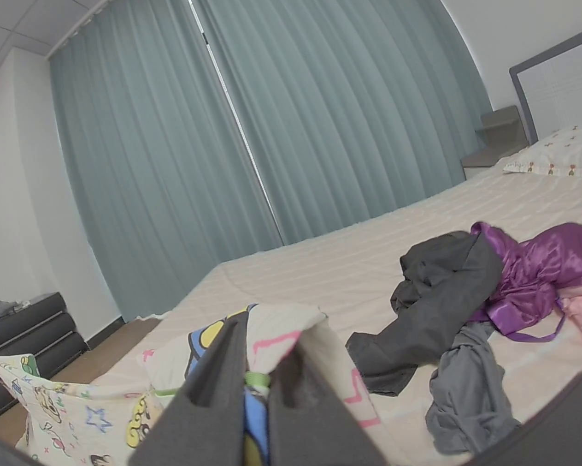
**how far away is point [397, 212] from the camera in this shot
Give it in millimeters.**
approx. 1108 mm

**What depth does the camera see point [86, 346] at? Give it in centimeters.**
approx. 144.0 cm

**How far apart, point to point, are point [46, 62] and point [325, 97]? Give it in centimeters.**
approx. 286.3 cm

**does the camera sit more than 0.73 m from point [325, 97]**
yes

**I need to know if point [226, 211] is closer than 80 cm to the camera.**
no

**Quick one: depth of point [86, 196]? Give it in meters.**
approx. 1.601 m

